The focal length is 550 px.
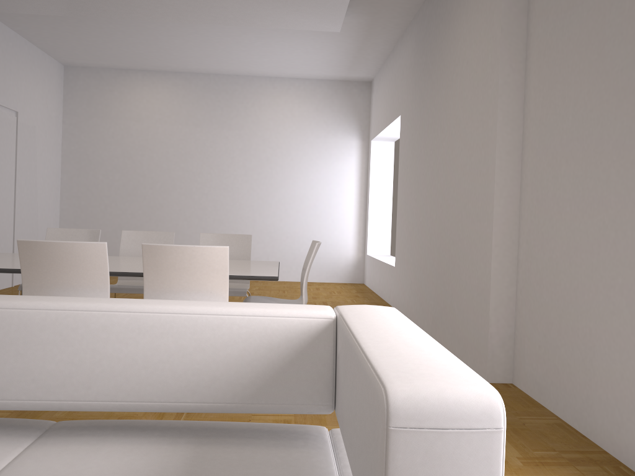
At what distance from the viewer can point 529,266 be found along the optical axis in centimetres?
361

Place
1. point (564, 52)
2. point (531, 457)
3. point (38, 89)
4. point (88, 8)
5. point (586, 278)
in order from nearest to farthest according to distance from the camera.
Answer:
point (531, 457) < point (586, 278) < point (564, 52) < point (88, 8) < point (38, 89)

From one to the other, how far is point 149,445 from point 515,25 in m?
3.57

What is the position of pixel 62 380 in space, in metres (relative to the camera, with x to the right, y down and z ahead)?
(-0.63, 0.38, 1.35)

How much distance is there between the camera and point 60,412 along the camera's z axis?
2.97 m

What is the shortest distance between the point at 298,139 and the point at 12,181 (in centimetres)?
440

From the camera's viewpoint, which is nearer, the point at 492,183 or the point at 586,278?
the point at 586,278

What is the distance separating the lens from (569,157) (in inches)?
124

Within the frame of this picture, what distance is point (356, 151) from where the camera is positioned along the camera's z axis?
9.52 metres

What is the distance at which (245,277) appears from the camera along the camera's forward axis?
346cm

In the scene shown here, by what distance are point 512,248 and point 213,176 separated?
21.2ft

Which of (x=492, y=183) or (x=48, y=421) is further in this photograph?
(x=492, y=183)

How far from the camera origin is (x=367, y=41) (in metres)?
7.36

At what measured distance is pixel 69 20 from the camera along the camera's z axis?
6.97 m

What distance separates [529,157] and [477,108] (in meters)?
0.70

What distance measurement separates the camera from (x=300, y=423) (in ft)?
9.62

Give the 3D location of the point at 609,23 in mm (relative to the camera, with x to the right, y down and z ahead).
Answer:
(1494, -1041, 2815)

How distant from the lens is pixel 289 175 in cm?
946

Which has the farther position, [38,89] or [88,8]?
[38,89]

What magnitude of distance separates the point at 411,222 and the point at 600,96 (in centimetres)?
342

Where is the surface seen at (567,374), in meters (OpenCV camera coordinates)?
(1.41, 0.83, 3.10)

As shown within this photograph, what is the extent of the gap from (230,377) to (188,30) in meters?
6.69

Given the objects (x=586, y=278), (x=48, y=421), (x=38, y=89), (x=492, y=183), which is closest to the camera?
(x=48, y=421)
